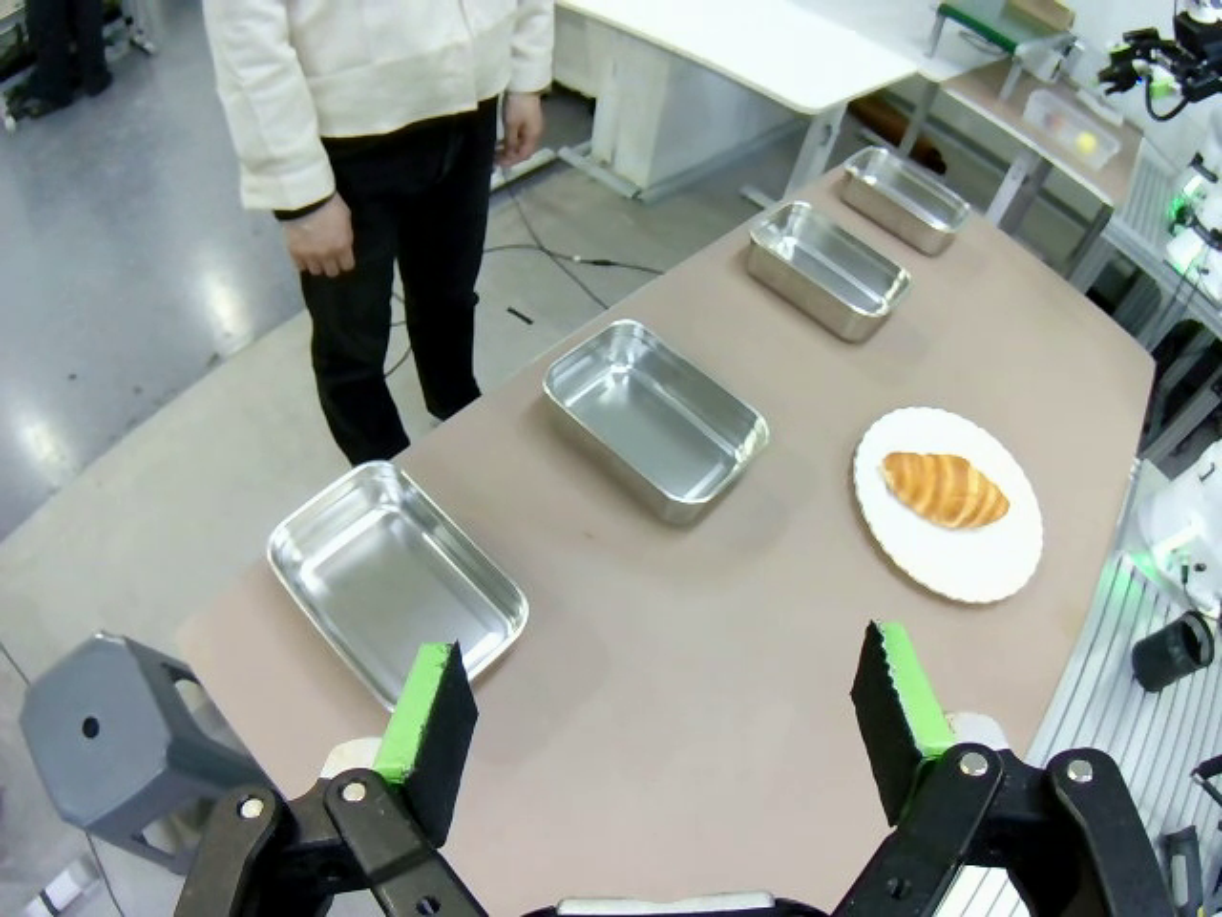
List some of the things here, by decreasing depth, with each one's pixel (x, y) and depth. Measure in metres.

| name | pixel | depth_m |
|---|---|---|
| white table | [682, 85] | 1.993 |
| clear plastic container | [1081, 134] | 1.356 |
| metal tray | [886, 188] | 0.946 |
| metal tray | [833, 277] | 0.807 |
| gray plastic stool | [111, 738] | 0.756 |
| black cup | [1186, 646] | 0.653 |
| metal tray | [667, 430] | 0.637 |
| croissant | [948, 491] | 0.605 |
| white plate | [990, 564] | 0.601 |
| metal tray | [371, 560] | 0.531 |

